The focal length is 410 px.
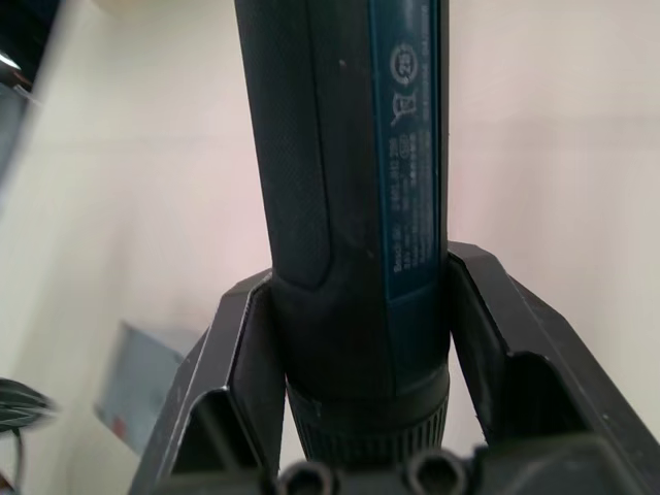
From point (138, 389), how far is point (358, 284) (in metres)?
0.240

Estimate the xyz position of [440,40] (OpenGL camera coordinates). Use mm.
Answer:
(17, 32, -63)

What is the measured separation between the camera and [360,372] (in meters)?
0.074

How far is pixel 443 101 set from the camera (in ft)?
0.215

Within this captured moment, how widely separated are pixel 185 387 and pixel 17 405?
0.230m

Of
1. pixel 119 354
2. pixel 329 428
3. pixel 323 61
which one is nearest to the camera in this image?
pixel 323 61

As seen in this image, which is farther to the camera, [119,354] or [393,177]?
[119,354]

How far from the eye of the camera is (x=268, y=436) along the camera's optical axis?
69 mm

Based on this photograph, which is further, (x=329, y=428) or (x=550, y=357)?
(x=329, y=428)

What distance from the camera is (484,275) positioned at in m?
0.070

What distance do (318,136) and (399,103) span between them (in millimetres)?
13

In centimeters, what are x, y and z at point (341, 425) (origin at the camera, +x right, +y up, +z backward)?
(0.2, -3.6, -8.1)

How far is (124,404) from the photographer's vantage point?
25.7 cm

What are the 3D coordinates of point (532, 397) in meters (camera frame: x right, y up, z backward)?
(0.031, -0.023, -0.060)

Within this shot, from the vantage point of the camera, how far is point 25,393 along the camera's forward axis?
0.226 metres

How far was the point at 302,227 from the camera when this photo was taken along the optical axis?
0.068 m

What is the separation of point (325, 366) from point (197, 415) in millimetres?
26

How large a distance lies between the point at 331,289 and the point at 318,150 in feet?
0.077

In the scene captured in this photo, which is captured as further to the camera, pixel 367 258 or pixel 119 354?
pixel 119 354

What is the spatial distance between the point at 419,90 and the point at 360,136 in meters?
0.012

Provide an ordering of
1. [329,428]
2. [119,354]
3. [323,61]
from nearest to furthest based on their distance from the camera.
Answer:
[323,61] < [329,428] < [119,354]

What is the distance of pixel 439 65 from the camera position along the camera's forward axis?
63mm

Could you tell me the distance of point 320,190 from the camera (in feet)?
0.209
